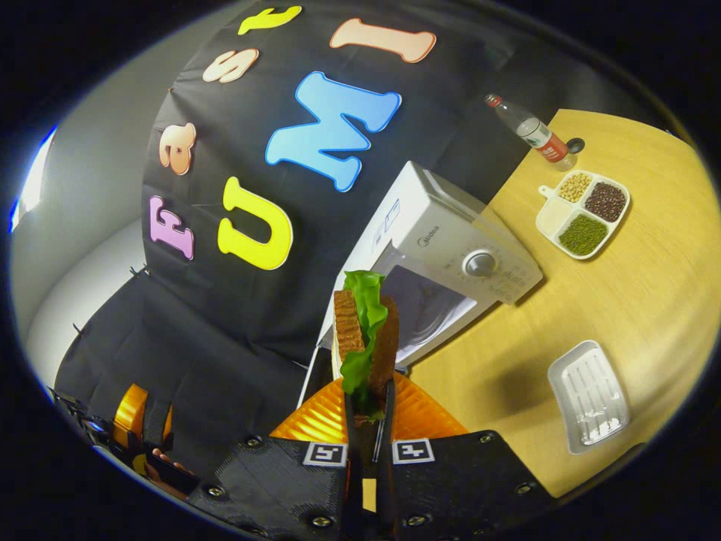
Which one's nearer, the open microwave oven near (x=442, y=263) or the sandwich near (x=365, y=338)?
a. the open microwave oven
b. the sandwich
b.
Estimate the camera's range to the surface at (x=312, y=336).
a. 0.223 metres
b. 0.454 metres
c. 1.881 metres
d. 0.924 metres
d.
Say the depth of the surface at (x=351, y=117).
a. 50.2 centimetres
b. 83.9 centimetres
a.
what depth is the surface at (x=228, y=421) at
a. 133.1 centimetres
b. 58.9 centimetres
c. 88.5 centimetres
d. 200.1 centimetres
c.
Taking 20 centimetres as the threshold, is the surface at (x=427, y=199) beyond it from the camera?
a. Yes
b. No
a.
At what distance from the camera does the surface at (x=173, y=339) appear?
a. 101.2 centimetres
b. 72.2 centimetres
a.
